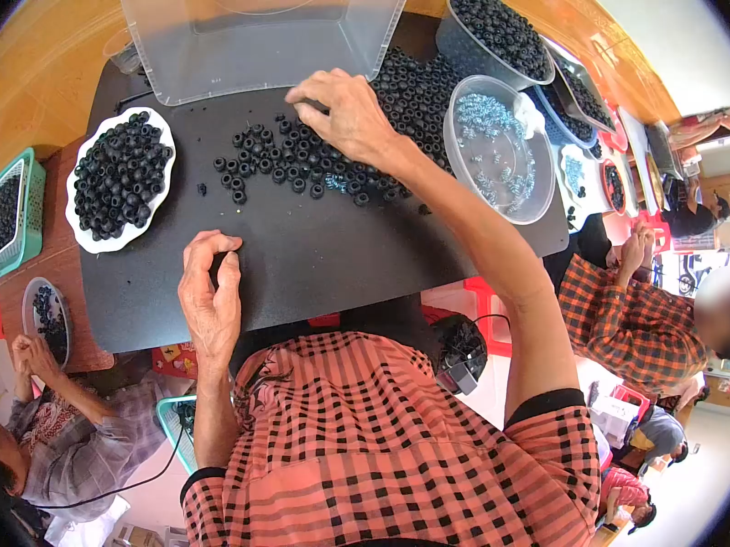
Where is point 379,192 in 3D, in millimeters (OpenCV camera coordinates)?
(18, -96, 324)

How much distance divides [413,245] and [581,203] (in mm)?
590

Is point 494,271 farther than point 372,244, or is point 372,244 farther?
point 372,244

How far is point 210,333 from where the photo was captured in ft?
0.747

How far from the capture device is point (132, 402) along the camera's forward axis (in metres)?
0.542

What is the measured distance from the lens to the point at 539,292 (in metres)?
0.246

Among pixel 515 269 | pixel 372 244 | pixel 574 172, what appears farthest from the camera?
pixel 574 172

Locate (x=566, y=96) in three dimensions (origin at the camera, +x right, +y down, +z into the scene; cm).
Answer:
(41.7, -36.2, 37.9)

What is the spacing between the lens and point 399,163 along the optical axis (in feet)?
0.819

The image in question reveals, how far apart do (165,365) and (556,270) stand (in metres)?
1.338

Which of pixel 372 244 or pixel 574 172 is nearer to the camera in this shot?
pixel 372 244

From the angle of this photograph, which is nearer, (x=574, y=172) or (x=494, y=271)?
(x=494, y=271)

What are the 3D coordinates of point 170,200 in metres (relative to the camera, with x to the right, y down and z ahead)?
(-0.225, -0.083, 0.261)

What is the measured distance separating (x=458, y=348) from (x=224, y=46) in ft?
2.875

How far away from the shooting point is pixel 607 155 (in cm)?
64.0

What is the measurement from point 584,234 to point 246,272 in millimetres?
907

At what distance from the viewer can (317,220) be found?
312 mm

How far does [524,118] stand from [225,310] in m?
0.528

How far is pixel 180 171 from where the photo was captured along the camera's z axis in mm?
264

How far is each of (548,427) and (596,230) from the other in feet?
2.713

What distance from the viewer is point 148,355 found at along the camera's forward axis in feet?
2.424

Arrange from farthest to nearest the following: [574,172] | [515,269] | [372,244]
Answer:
[574,172], [372,244], [515,269]

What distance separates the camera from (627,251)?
0.537m
